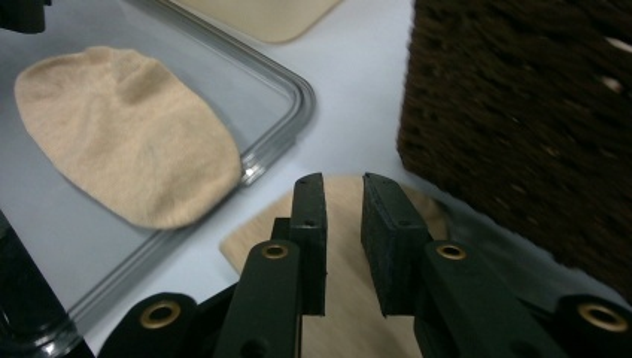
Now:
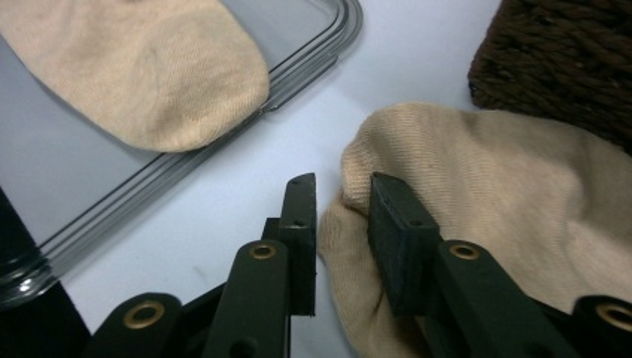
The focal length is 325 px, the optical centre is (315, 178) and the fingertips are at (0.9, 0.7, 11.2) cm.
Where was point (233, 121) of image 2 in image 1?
[213, 202]
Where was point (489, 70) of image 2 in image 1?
[410, 142]
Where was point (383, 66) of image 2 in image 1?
[333, 141]
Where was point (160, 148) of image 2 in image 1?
[158, 226]
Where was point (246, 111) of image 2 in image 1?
[223, 192]
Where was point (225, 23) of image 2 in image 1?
[206, 119]
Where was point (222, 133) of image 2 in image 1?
[205, 212]
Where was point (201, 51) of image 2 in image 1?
[186, 148]
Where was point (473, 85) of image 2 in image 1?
[401, 155]
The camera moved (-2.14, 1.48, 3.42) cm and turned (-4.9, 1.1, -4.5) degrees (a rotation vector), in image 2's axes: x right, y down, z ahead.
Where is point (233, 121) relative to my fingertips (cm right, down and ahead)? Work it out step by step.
Same point in image 1: (213, 202)
Lens distortion: small
Corrected for the turn = (213, 202) rotated by (4.9, -1.1, 4.5) degrees = (206, 166)
Parallax in y = 166 - 121 = 45 px
Pixels from centre = 166 - 178 = -12 px
Depth = (focal length × move down - pixels from centre × move ahead) / parallax = (325 × 1.48 - (-12) × 3.42) / 45 = (481 - (-41.04)) / 45 = 522.04 / 45 = 11.6 cm
Right of the camera = (x - centre x) × depth / focal length = (233 - 315) × 11.6 / 325 = -2.9 cm
Down from the camera = (y - centre y) × depth / focal length = (121 - 178) × 11.6 / 325 = -2.0 cm
From the fingertips = (right, down, depth) - fingertips = (-2.9, -2.0, 11.6) - (0.9, 0.7, 11.2) = (-3.8, -2.7, 0.4) cm
Between the fingers? no
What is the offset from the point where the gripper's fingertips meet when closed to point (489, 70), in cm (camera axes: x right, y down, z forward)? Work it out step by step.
Same point in image 1: (410, 142)
Lens distortion: small
Corrected for the turn = (410, 142) rotated by (4.9, -1.1, 4.5) degrees = (408, 121)
Parallax in x = 408 - 489 = -81 px
Pixels from centre = 408 - 315 = 93 px
Depth = (focal length × move right - pixels from centre × move ahead) / parallax = (325 × (-2.14) - 93 × 3.42) / (-81) = (-695.5 - 318.06) / (-81) = -1013.56 / (-81) = 12.5 cm
Right of the camera = (x - centre x) × depth / focal length = (489 - 315) × 12.5 / 325 = 6.7 cm
Down from the camera = (y - centre y) × depth / focal length = (70 - 178) × 12.5 / 325 = -4.2 cm
From the fingertips = (right, down, depth) - fingertips = (6.7, -4.2, 12.5) - (0.9, 0.7, 11.2) = (5.8, -4.9, 1.3) cm
Between the fingers? no
